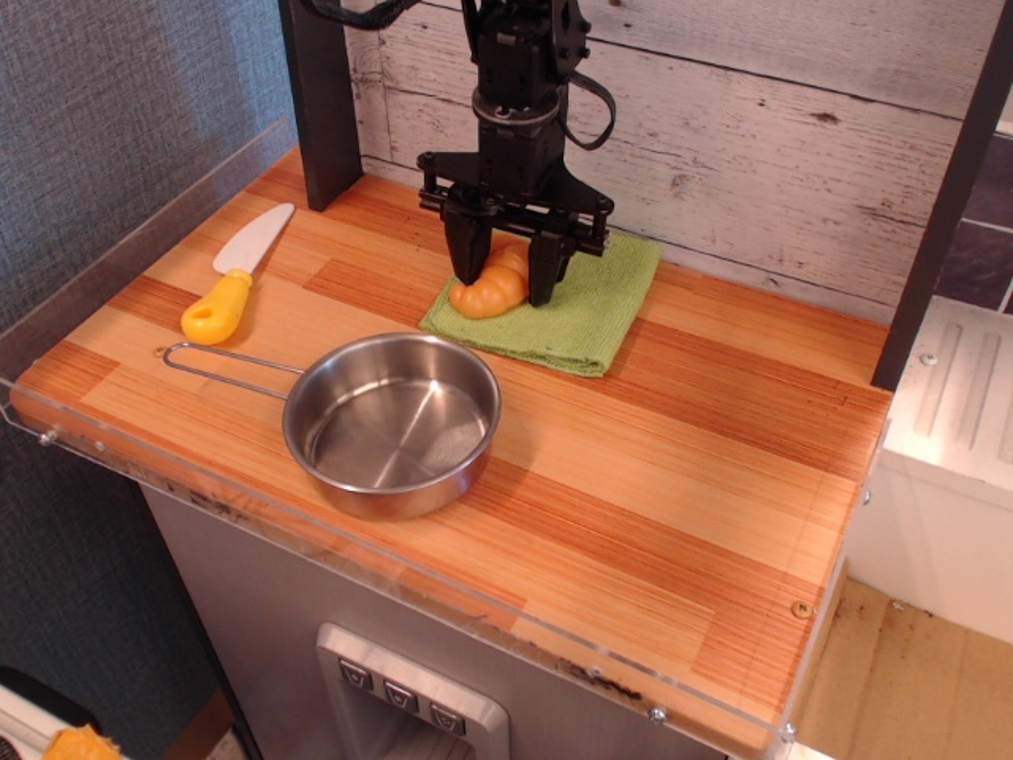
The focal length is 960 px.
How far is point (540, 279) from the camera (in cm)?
49.0
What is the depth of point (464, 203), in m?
0.48
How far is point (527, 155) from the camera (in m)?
0.45
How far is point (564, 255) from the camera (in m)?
0.48
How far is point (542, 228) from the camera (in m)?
0.48
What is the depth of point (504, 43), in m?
0.41
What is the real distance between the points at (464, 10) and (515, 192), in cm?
8.8
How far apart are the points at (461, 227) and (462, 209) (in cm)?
0.9
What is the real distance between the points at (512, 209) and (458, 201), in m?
0.03
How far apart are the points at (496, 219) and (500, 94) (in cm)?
7.4
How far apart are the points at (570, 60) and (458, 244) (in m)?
0.11
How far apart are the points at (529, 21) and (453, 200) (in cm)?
9.9
